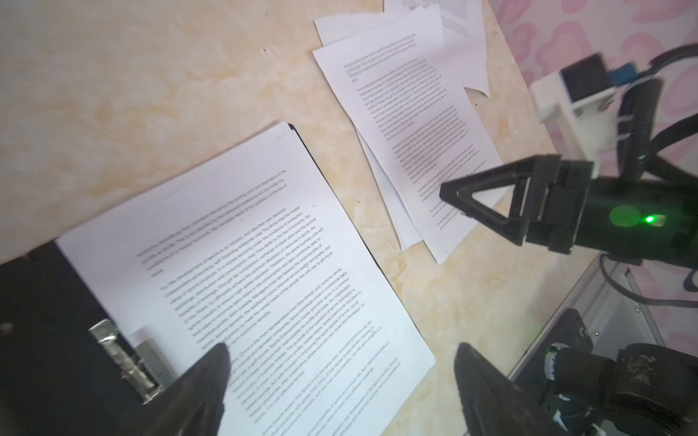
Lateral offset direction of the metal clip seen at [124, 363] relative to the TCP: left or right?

Left, as far as I can tell.

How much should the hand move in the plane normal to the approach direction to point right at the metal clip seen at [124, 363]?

The gripper should go 16.9 cm left and 9.4 cm down.

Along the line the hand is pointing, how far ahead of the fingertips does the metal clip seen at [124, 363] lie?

6.4 cm forward.

